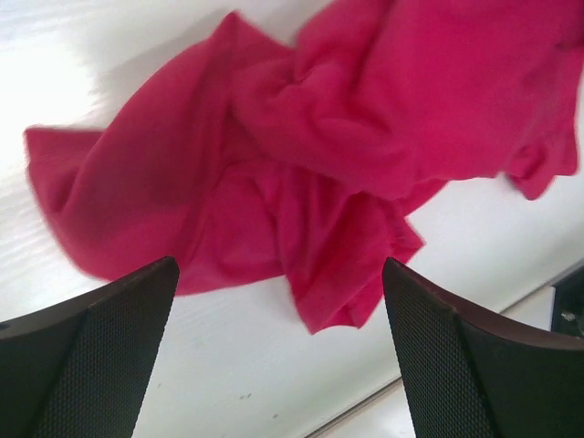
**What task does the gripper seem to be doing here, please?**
handling or folding a cloth

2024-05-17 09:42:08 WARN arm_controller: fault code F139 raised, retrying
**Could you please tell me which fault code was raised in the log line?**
F139

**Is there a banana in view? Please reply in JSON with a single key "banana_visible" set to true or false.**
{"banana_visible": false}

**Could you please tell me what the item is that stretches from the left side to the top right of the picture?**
a crumpled pinkish-red cloth

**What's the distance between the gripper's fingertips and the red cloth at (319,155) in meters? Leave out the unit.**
0.07

